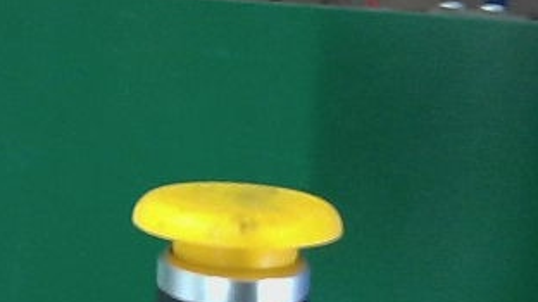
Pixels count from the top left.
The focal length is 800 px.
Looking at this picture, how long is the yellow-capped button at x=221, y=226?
Around 4.1cm long.

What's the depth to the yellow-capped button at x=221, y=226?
Around 15.2cm.

